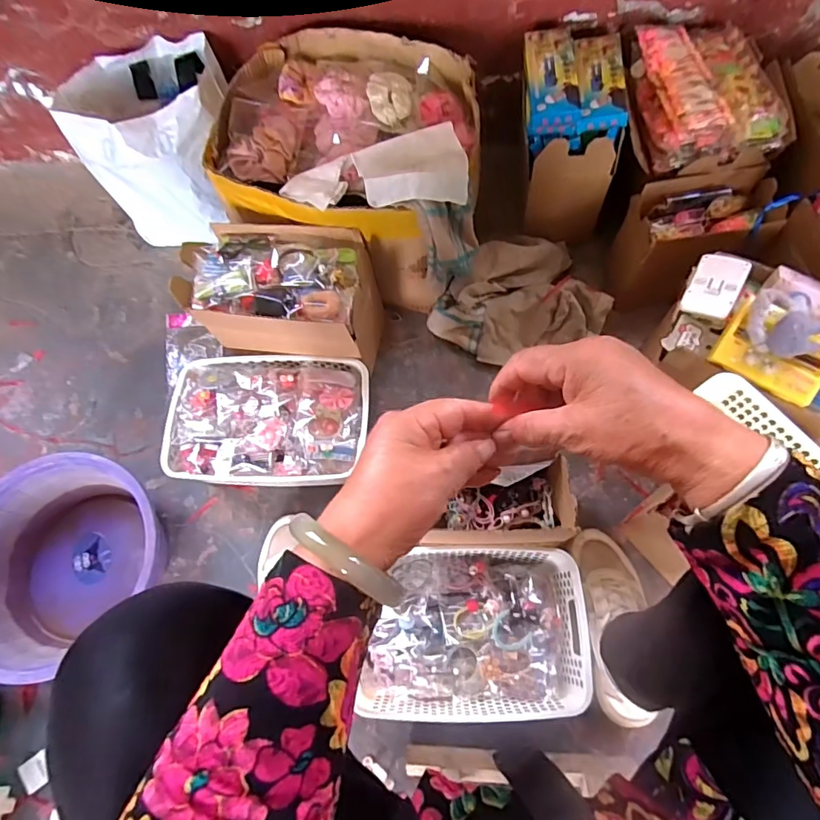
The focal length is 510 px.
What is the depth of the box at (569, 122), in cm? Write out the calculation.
Endpoints: (567, 27), (569, 243)
True size ≈ 36.4 cm
Size in the image = √((569 − 567)² + (243 − 27)²) = 216 px
Depth = focal length × true size ÷ size in the image = 510 × 36.4 ÷ 216 = 85.9 cm
